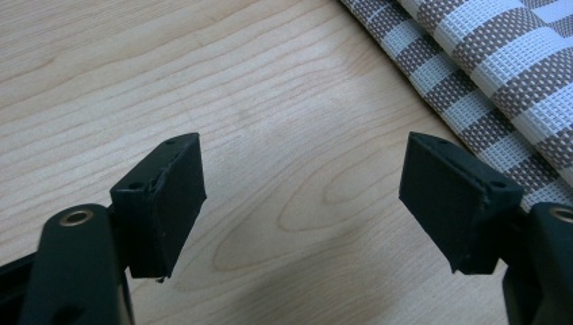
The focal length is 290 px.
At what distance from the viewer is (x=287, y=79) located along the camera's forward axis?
0.145 metres

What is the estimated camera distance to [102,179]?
0.124 meters

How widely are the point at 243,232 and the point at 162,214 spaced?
2.03 inches

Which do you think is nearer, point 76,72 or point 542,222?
point 542,222

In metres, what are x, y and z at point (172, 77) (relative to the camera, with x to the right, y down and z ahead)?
(-0.056, -0.042, 0.143)

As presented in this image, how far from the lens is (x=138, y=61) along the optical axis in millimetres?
146

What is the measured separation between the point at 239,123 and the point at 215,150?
0.056 ft

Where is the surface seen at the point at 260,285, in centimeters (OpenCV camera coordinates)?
(-1.0, 4.6, 11.1)

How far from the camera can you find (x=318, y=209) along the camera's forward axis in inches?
4.81

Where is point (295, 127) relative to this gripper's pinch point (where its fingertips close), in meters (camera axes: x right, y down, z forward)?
(-0.001, -0.011, 0.028)

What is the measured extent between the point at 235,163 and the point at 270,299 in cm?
5.7

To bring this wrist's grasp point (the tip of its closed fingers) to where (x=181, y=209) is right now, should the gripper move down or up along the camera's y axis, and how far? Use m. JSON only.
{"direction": "down", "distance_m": 0.017}

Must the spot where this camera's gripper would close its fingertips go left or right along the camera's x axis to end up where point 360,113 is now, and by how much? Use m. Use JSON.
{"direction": "right", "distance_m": 0.030}

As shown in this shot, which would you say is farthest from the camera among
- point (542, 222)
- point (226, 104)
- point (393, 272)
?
point (226, 104)

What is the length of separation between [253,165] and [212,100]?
0.127 feet

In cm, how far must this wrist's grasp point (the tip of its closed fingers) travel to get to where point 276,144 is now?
2.7

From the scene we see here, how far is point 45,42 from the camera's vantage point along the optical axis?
0.484 ft

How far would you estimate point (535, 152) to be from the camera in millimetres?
113

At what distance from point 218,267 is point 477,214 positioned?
0.089 metres

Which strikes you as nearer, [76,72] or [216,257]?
[216,257]

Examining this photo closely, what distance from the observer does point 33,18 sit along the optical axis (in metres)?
0.153

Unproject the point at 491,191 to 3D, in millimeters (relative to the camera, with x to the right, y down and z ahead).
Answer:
(43, 6, 62)

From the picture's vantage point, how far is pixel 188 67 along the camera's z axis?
146mm

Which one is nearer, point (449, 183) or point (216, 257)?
point (449, 183)

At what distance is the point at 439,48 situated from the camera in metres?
0.133

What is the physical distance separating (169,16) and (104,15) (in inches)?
1.35

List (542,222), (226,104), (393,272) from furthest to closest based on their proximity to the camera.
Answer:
1. (226,104)
2. (393,272)
3. (542,222)
